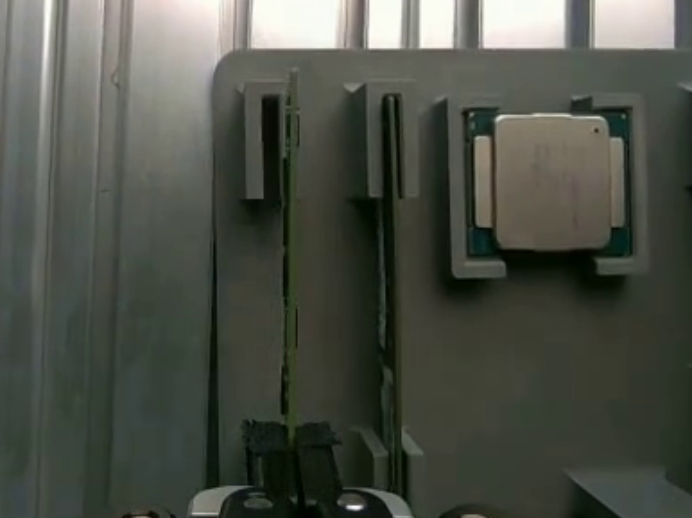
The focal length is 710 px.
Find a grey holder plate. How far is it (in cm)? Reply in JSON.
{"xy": [549, 368], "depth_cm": 23.1}
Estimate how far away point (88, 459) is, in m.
0.230
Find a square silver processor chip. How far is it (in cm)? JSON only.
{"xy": [549, 156], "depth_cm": 21.9}
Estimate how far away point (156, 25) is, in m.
0.237
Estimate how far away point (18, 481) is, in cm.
22.9
